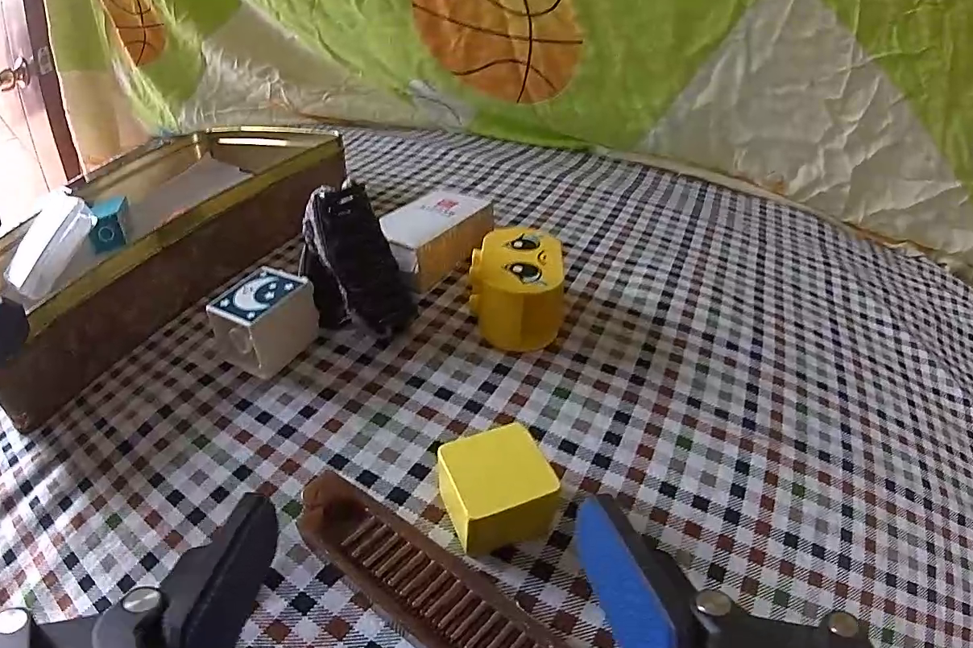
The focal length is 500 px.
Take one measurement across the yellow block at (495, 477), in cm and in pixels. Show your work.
Actual size ≈ 3.5 cm
Edges: (482, 433), (516, 542)
Size in the image = sqrt((516 - 482)^2 + (542 - 433)^2) = 114 px
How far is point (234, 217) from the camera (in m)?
0.263
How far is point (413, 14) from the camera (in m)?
0.362
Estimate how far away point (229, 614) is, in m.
0.075
